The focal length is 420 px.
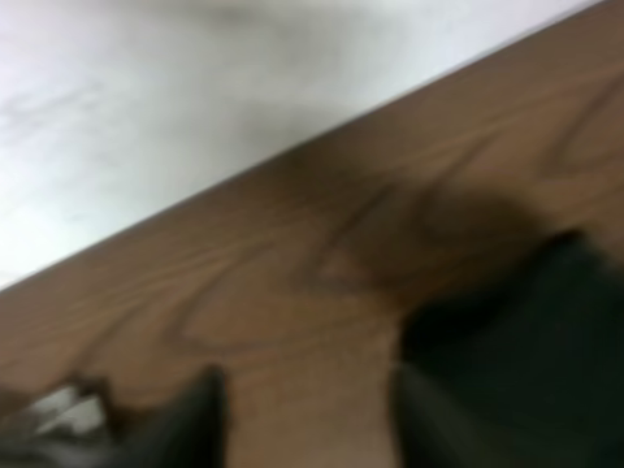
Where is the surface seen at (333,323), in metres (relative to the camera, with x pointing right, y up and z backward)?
(0.015, -0.063, -0.298)

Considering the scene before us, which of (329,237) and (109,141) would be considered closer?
(109,141)

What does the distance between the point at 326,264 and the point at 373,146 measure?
0.10m

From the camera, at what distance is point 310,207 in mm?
326

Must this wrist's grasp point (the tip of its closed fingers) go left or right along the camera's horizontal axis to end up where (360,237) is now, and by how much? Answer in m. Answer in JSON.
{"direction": "right", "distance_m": 0.038}

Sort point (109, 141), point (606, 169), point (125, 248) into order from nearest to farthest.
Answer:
point (109, 141)
point (606, 169)
point (125, 248)

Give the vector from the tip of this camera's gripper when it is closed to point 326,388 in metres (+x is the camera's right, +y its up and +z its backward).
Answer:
(0.012, -0.071, -0.192)

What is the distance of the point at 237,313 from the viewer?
1.026 feet

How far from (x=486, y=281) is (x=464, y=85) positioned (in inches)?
6.11

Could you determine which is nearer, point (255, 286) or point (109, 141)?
point (109, 141)

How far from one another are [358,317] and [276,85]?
166mm

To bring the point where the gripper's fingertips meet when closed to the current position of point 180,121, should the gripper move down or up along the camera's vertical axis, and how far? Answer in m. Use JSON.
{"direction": "up", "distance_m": 0.105}

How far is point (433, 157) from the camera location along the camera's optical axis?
12.56 inches

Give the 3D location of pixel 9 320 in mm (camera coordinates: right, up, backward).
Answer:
(-252, -72, -346)

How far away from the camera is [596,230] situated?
0.931ft

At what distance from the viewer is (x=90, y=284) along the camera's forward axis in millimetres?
342

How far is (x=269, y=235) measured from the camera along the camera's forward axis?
325mm

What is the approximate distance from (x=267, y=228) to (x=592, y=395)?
0.793 feet

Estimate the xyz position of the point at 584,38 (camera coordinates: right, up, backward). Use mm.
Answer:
(210, 151, -324)

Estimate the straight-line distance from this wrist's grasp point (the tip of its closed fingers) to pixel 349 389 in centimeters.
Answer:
20.4

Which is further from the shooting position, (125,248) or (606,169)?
(125,248)

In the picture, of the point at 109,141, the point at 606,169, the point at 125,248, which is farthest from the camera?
the point at 125,248

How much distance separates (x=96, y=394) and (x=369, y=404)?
204mm

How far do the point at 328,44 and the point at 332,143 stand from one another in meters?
0.09

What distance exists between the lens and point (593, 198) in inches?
11.42

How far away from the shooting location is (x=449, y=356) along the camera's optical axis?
10.97 inches

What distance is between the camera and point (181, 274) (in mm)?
330
